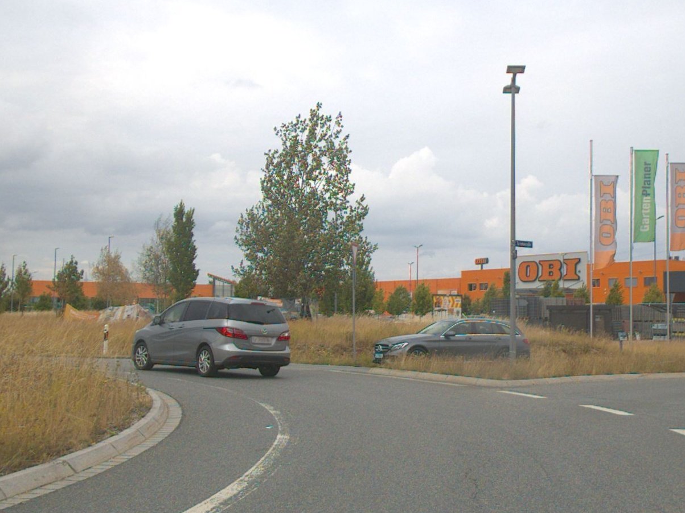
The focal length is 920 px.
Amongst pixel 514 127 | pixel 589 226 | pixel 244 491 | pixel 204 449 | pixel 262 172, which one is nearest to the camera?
pixel 244 491

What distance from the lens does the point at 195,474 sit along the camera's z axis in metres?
8.09

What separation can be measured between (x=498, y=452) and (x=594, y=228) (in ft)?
117

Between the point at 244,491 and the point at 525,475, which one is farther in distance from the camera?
the point at 525,475

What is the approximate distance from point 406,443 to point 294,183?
35.3 meters

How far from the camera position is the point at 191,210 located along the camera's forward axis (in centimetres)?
5158

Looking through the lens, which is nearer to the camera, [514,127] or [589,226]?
[514,127]

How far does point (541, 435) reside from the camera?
419 inches

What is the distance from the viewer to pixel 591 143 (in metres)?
43.5

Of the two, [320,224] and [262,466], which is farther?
[320,224]

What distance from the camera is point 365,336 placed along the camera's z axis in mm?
33390

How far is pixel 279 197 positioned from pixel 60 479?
38.4 metres

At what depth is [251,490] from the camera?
7511 millimetres

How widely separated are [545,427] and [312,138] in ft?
112

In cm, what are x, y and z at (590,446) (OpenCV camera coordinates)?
(277, 202, 1008)

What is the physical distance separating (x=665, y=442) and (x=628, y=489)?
2928 mm

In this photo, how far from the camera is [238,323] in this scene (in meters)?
18.3

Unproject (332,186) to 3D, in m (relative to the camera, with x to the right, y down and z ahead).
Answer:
(-0.49, -3.37, 46.22)

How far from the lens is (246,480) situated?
25.7ft

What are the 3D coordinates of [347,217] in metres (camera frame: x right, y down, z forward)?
(0.25, -1.85, 45.88)

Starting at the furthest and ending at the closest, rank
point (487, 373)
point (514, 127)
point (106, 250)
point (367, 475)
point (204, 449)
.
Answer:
point (106, 250) > point (514, 127) > point (487, 373) > point (204, 449) > point (367, 475)

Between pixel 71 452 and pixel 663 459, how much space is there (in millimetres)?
5751

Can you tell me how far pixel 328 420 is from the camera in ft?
38.9
